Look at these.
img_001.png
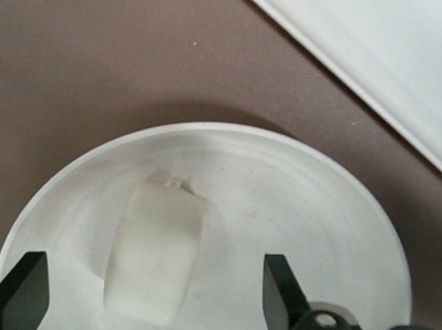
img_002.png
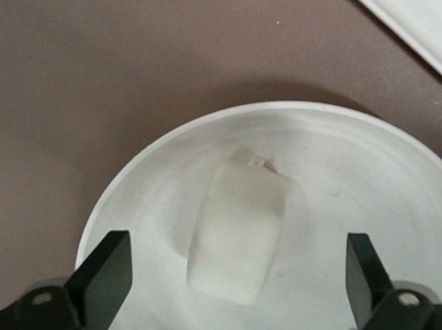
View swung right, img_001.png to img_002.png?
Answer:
No.
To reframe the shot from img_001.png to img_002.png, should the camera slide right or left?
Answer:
Left.
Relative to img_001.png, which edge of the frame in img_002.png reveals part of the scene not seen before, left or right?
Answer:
Left.
